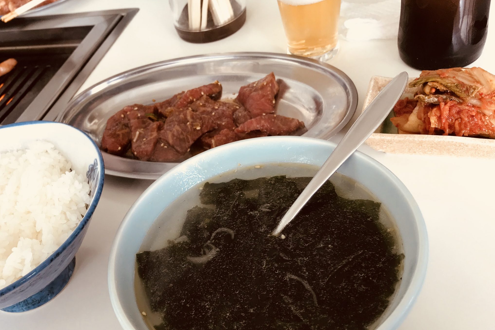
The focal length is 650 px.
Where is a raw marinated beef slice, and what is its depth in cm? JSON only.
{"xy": [271, 125], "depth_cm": 44.7}
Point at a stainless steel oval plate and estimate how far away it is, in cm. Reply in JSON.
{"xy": [232, 70], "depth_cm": 52.8}
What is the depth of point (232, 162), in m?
0.388
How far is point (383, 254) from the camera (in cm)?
32.9
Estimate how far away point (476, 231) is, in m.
0.367
